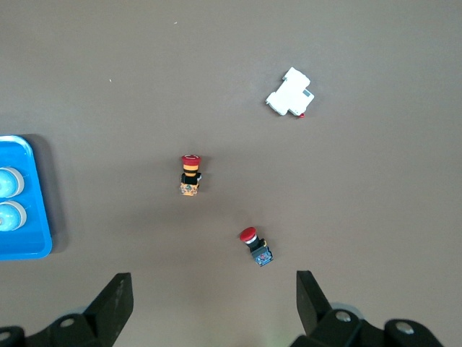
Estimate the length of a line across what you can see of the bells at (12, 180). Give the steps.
True size ≈ 6.0 cm
Edge pixels: (12, 168), (12, 196)
Apparent size = 196 - 168 = 28 px
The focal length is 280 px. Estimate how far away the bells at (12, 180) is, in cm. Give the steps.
Distance = focal length × true size / apparent size = 280 × 6.0 / 28 = 60.0 cm
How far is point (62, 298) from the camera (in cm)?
64.6
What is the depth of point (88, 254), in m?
0.620
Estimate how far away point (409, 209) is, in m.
0.573
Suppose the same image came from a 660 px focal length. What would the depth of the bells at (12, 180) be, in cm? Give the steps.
Distance = focal length × true size / apparent size = 660 × 6.0 / 28 = 141.4 cm
